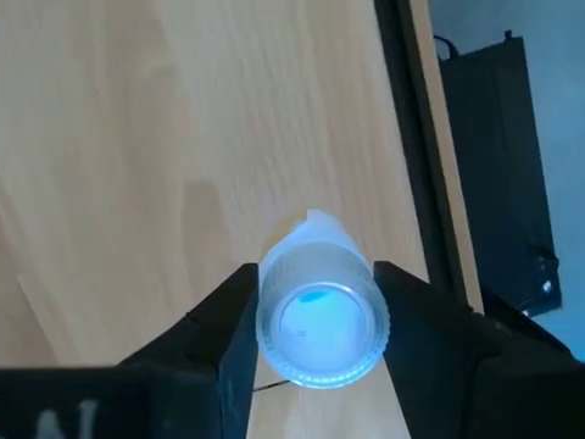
Please identify which of pixel (188, 306) and the small bottle located at (322, 314) is nearest the camera.
small bottle located at (322, 314)
Pixel (273, 357) is how far from the camera? [millimeters] Leave out the unit.
89
i need the depth for pixel (261, 324)
[millimeters] Leave out the unit.
91
At what distance from the camera does pixel (127, 57) appear? [millimeters] Leave out the unit.
169
is the camera less than 700 mm away from pixel (368, 414)
Yes.
Find the distance between pixel (440, 278) and the small bottle located at (322, 314). [millimeters] Leave out the unit.
154
I want to know how far pixel (440, 278) is from the camera. [millimeters] Leave out the unit.
225
